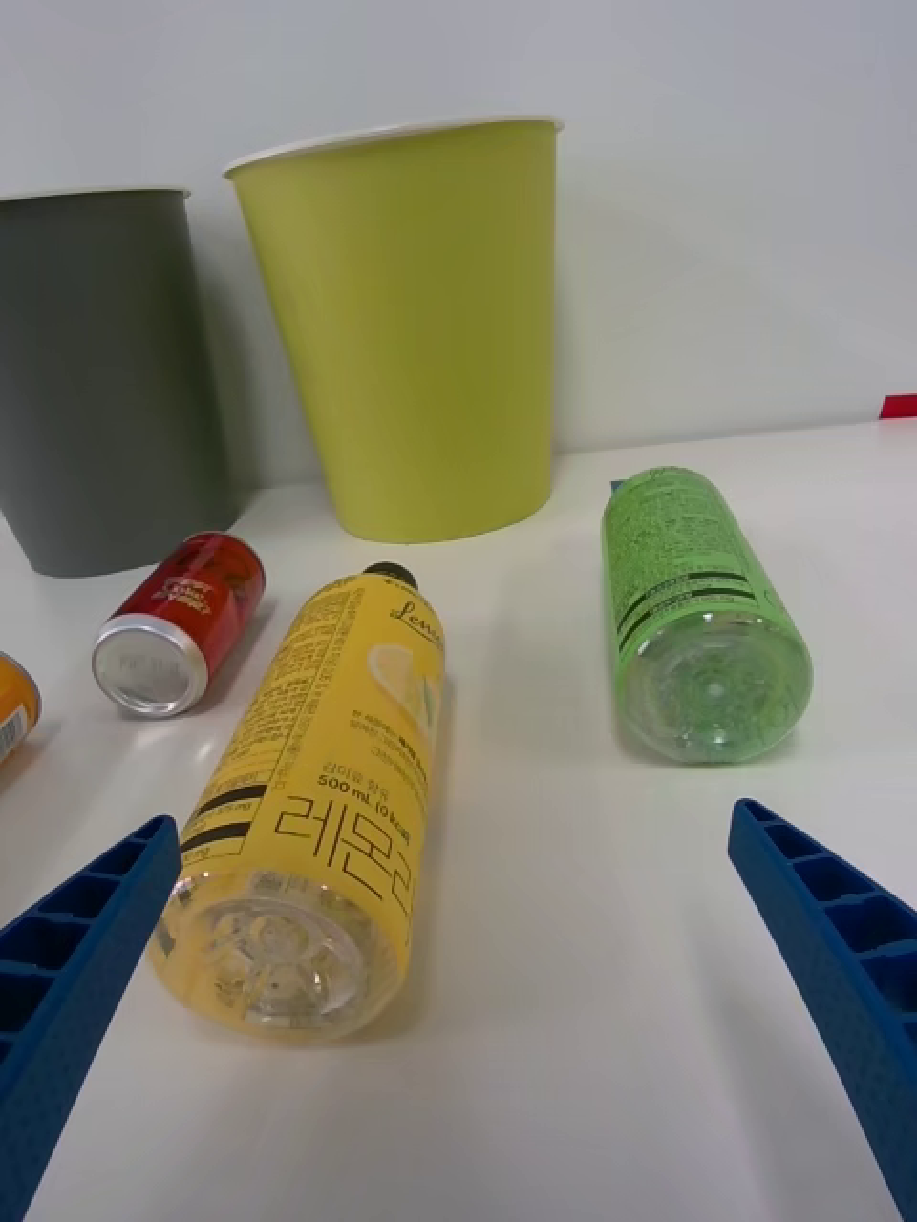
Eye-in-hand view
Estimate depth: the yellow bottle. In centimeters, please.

~16.6 centimeters

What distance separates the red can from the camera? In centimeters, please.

~32.2 centimeters

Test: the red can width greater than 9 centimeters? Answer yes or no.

no

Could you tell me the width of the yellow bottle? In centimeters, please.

~5.9 centimeters

